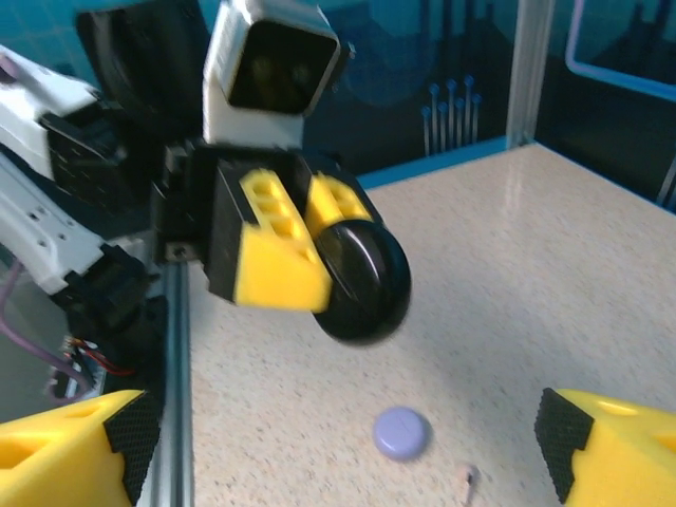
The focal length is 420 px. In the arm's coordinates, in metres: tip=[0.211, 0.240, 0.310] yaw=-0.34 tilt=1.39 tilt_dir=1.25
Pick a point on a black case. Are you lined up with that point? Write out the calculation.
Black case: pixel (364, 281)
Going straight down, the gripper lands: below the image
Offset right in the image ≈ 0.007 m
Offset up in the image ≈ 0.056 m
Image right, in the arm's axes = (cos(yaw), sin(yaw)) = (cos(-0.34), sin(-0.34)) = (0.943, -0.333)
Image up, in the arm's axes = (-sin(yaw), cos(yaw)) = (0.333, 0.943)
Move = offset right × image right + offset up × image up = 0.007 × (0.943, -0.333) + 0.056 × (0.333, 0.943) = (0.025, 0.050) m
New position = tip + move = (0.211, 0.240) + (0.025, 0.050) = (0.236, 0.290) m
Length of the move = √(0.025² + 0.050²) = 0.056 m
Lined up (within 0.02 m)? 0.056 ≥ 0.02, so no
